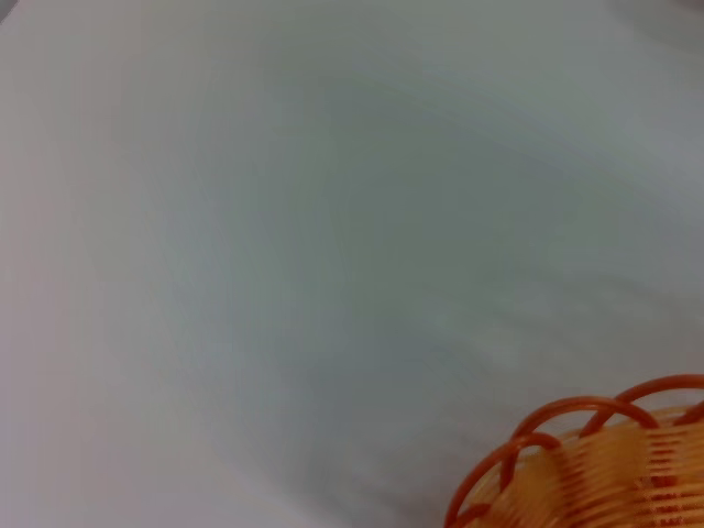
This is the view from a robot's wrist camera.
Prompt: Could you estimate how far the spot at <211, 367> is from the camera? In centimeters, please.
Response: 23.2

Prompt: How far is the spot at <156, 267> from the spot at <447, 310>? In centimeters, please.
Response: 10.6

Prompt: Give the depth of the spot at <266, 277> relative to the camera. In centimeters, please.
Response: 24.1

Prompt: Judging from the image, how far is the spot at <266, 277> from the spot at <211, 367>? In centimeters, please.
Response: 3.7

Prompt: Not the pixel distance, the real one: how far is the spot at <498, 101> from the spot at <395, 449>? In centimeters, please.
Response: 13.5

Prompt: Is it more than 10 centimeters from the camera to the spot at <395, 449>? Answer yes or no.
Response: yes

